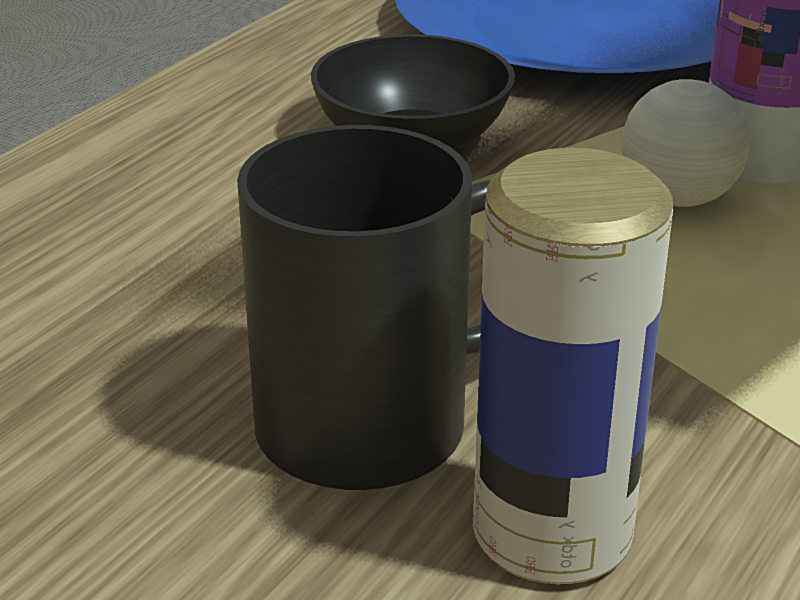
the can at (566, 359) depth (m): 0.402
the ball at (688, 139) depth (m): 0.623
depth to the mug at (358, 302) (m): 0.451
estimated depth of point (14, 91) (m): 2.828
